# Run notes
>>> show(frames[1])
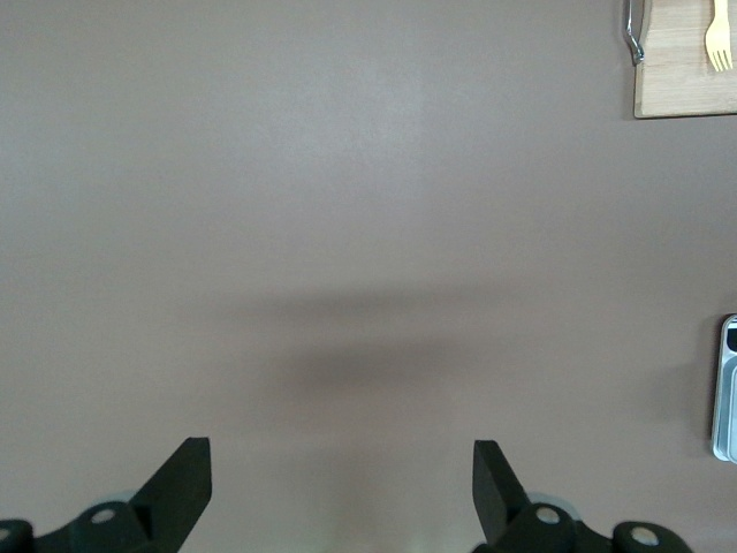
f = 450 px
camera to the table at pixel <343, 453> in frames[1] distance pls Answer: 0.610 metres.
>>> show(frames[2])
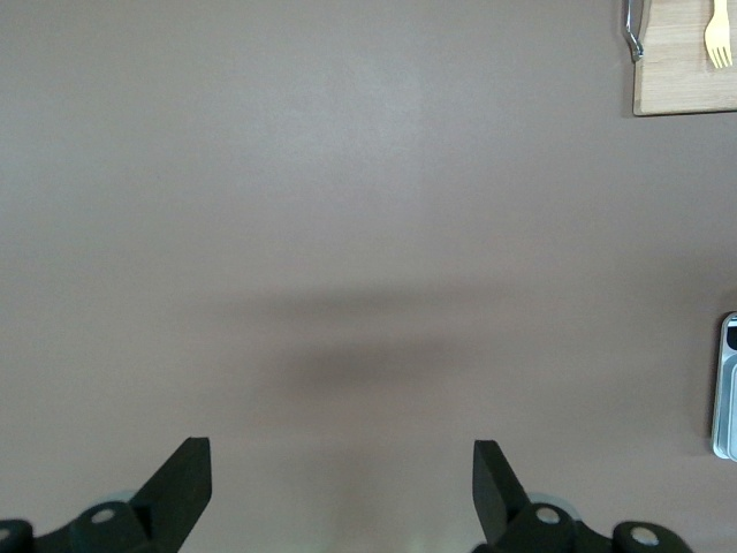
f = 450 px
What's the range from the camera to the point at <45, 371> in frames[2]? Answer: 0.584 metres from the camera.
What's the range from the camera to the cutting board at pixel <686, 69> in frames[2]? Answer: It's roughly 0.514 metres from the lens.
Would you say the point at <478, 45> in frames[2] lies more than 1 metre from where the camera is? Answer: No
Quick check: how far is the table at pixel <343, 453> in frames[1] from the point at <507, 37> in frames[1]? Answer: ~0.560 metres
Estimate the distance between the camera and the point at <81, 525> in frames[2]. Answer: It's about 0.099 metres away.
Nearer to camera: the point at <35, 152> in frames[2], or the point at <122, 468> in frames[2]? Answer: I'd say the point at <35, 152> in frames[2].
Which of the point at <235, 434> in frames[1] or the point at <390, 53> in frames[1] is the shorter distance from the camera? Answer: The point at <390, 53> in frames[1] is closest.
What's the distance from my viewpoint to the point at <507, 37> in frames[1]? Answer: Roughly 0.507 metres from the viewpoint.
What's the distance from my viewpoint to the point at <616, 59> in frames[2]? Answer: The depth is 0.510 metres.
